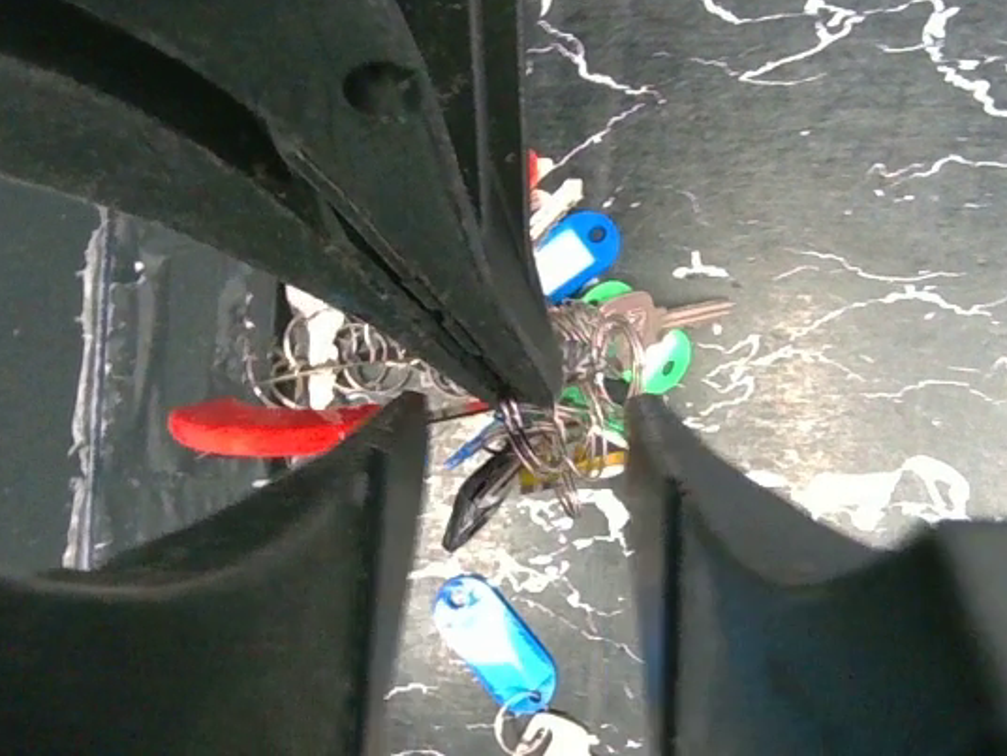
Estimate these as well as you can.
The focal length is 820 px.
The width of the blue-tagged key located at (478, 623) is 0.9 inches.
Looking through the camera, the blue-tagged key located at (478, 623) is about 10.2 inches away.
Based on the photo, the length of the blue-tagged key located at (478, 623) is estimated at 2.0 inches.
